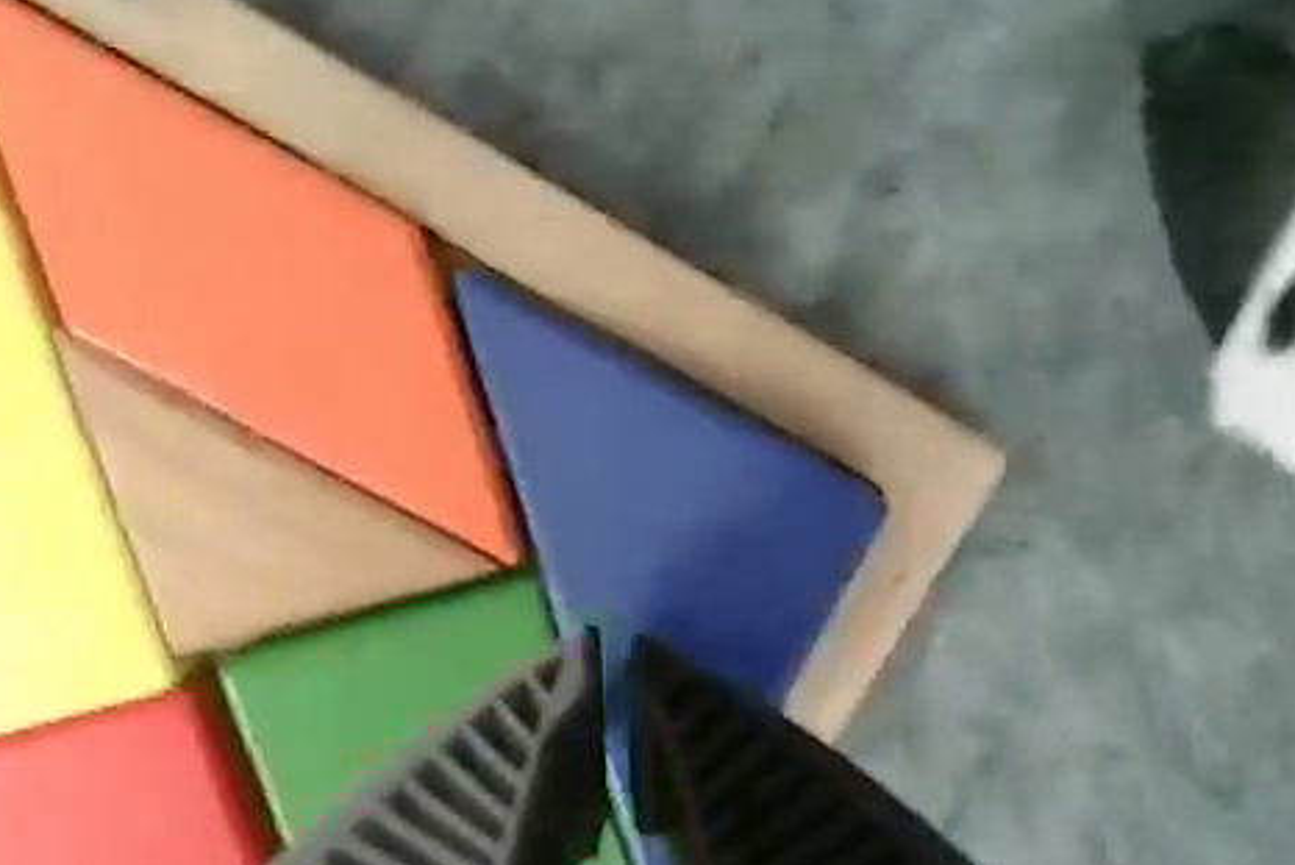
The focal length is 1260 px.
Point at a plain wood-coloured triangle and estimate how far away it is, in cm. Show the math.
Pixel: (254, 546)
Endpoints: (171, 647), (276, 448)
Size in pixels = √((276 − 171)² + (647 − 448)²) = 225 px
Actual size ≈ 2.3 cm
Depth = focal length × actual size ÷ size in pixels = 1260 × 2.3 ÷ 225 = 12.9 cm
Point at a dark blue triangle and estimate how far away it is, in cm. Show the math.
Pixel: (693, 527)
Endpoints: (551, 592), (877, 489)
Size in pixels = √((877 − 551)² + (592 − 489)²) = 342 px
Actual size ≈ 3.3 cm
Depth = focal length × actual size ÷ size in pixels = 1260 × 3.3 ÷ 342 = 12.2 cm
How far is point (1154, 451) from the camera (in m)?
0.132
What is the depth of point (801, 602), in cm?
12.3
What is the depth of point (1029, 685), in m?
0.139
